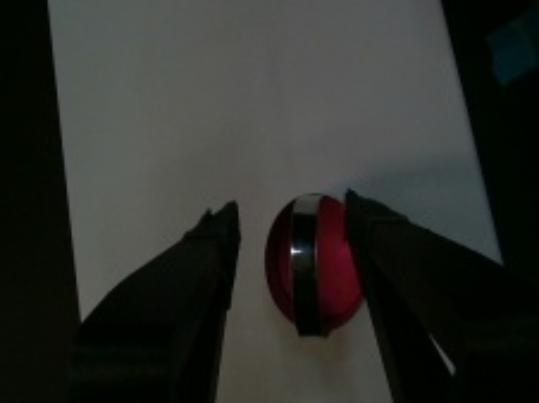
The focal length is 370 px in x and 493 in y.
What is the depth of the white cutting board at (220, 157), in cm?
25.1
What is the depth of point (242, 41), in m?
0.252
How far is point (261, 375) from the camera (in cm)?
23.5
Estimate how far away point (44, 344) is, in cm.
27.1
